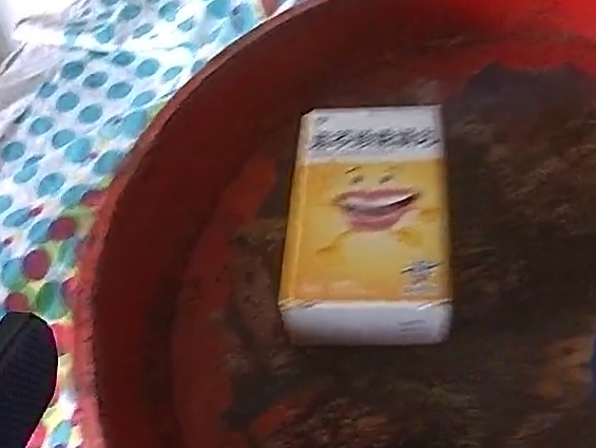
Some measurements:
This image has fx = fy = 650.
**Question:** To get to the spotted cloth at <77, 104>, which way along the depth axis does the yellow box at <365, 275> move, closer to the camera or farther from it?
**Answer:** Farther.

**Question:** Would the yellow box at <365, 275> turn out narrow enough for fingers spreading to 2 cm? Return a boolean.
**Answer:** False

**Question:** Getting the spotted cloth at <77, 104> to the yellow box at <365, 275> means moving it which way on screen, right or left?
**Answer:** Right.

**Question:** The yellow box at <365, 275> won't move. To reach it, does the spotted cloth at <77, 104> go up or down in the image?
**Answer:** Down.

